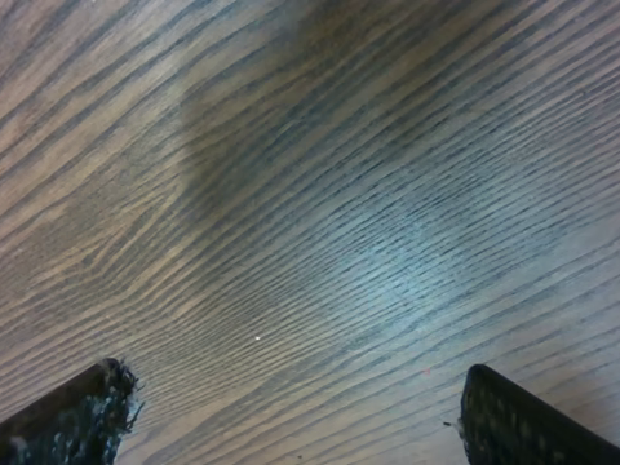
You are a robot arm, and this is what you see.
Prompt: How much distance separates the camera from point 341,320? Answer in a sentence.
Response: The depth of point 341,320 is 6.6 inches.

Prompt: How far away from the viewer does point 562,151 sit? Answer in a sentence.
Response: From where the picture was taken, point 562,151 is about 4.9 inches away.

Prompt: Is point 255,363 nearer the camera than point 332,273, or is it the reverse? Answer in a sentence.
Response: Looking at point 255,363 and point 332,273, what sits nearer the lens is point 332,273.

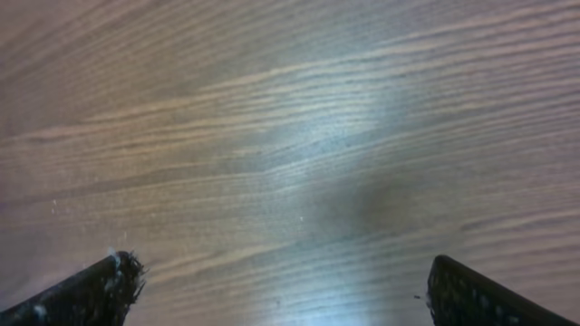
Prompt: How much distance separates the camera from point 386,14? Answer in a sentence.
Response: The depth of point 386,14 is 9.8 inches.

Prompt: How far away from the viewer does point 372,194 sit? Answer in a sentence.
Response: From where the picture was taken, point 372,194 is about 10.3 inches away.

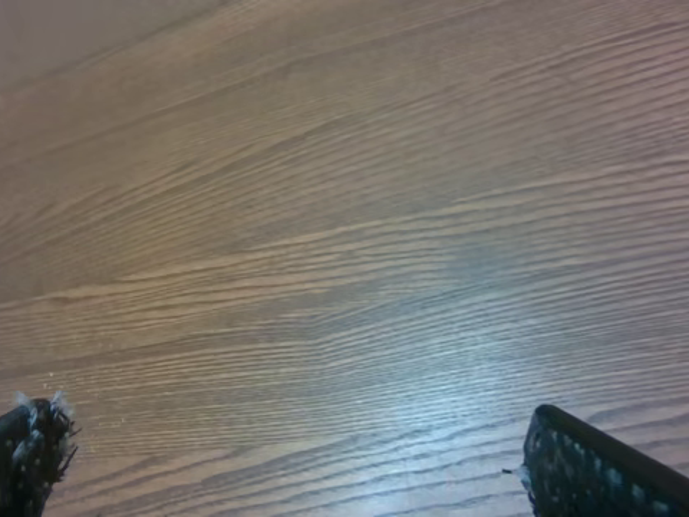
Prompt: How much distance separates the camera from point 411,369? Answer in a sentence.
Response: The depth of point 411,369 is 12.8 inches.

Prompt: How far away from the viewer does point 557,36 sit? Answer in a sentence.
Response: From where the picture was taken, point 557,36 is about 16.5 inches away.

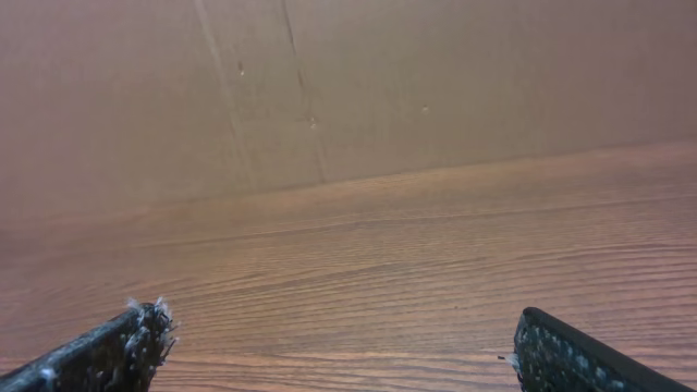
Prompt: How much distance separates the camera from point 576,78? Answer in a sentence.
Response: The depth of point 576,78 is 20.7 inches.

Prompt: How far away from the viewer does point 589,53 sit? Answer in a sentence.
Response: From where the picture was taken, point 589,53 is about 20.0 inches away.

